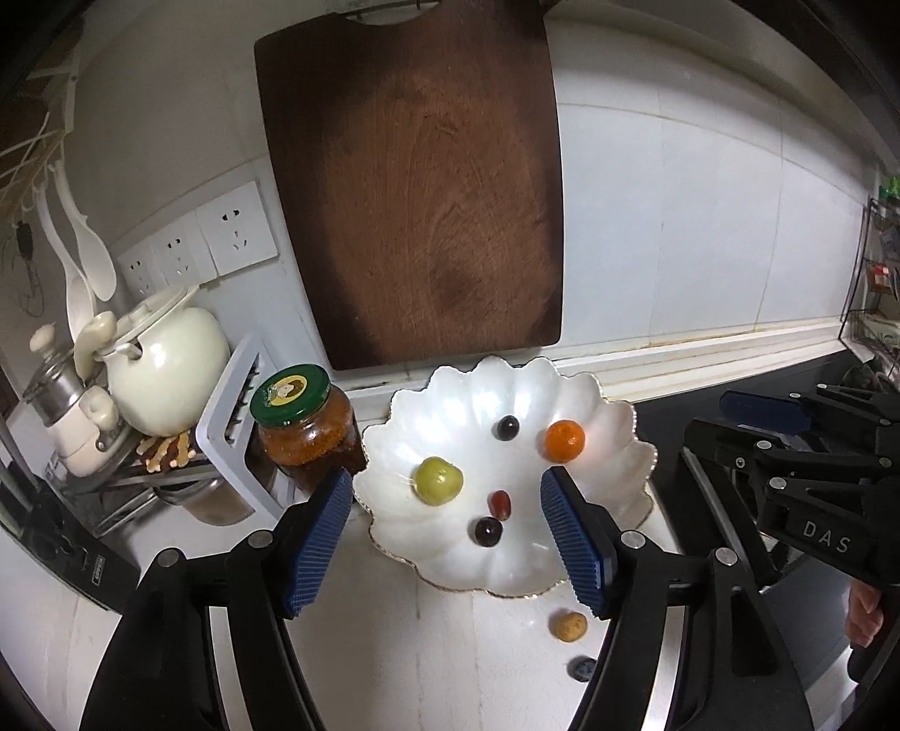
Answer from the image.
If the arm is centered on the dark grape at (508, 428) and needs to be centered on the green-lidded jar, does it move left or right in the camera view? left
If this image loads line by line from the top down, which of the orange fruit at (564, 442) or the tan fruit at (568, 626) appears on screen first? the orange fruit
